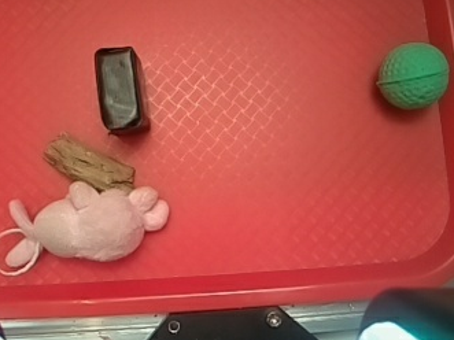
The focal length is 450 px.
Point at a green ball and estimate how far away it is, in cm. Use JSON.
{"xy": [413, 77], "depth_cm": 27.1}
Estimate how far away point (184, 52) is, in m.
0.30
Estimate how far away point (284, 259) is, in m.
0.29
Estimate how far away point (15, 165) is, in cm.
29.8
